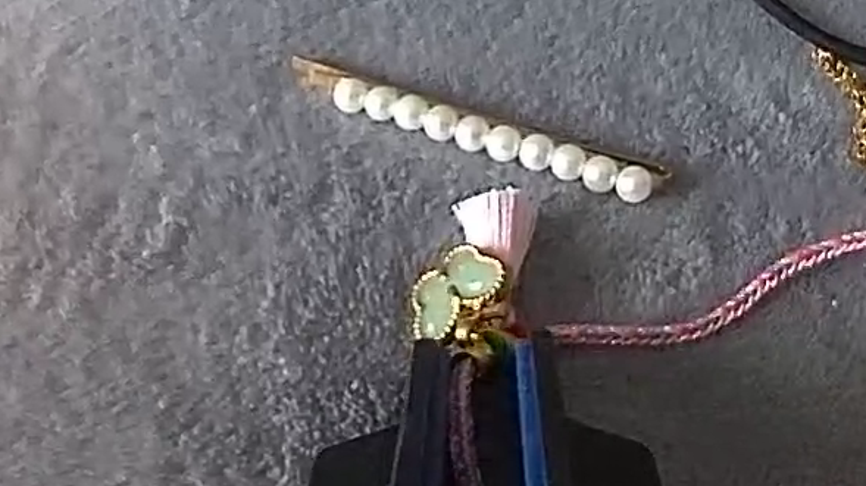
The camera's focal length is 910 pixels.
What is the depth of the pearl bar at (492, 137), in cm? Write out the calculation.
Actual size ≈ 6.6 cm
Edge pixels: (296, 77), (659, 188)
Apparent size = √((659 - 296)² + (188 - 77)²) = 380 px
Depth = focal length × actual size / apparent size = 910 × 6.6 / 380 = 15.8 cm
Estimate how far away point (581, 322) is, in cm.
12.9
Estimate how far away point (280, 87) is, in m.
0.158
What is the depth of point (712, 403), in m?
0.121
